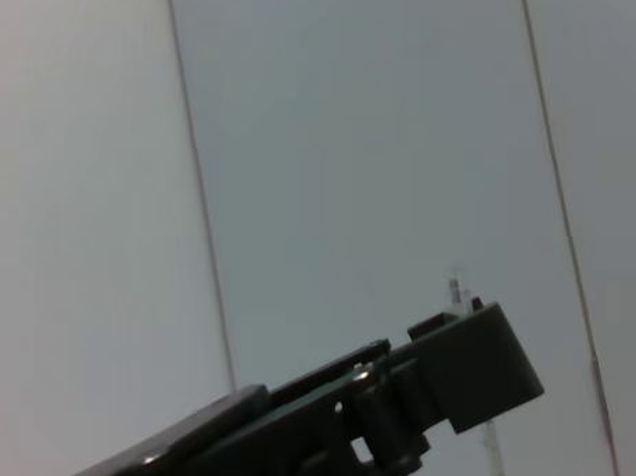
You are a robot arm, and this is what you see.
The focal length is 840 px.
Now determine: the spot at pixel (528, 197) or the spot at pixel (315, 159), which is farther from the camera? spot at pixel (315, 159)
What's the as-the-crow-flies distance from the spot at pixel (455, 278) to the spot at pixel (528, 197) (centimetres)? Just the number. 8.5
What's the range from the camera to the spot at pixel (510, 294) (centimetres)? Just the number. 55.2
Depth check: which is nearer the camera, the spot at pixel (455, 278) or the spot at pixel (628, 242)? spot at pixel (628, 242)
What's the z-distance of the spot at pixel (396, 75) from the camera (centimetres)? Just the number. 61.2
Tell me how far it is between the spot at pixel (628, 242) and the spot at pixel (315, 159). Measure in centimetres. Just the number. 28.3
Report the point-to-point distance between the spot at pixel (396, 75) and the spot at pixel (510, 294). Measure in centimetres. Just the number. 18.0
